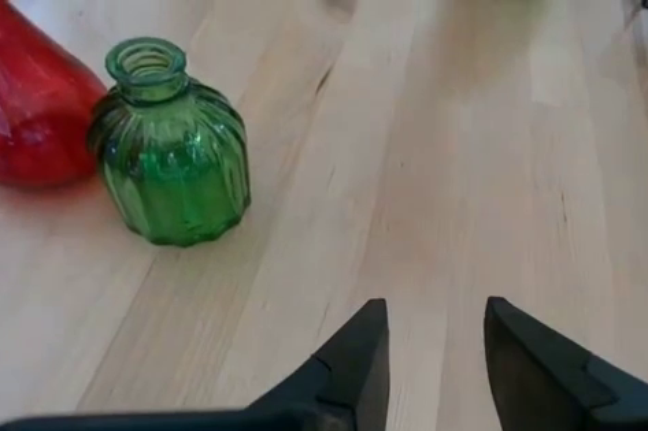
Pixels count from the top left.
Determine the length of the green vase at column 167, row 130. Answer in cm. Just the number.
8.8
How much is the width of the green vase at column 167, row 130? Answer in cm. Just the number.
6.0
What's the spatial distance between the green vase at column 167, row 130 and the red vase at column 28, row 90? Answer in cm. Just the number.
6.9
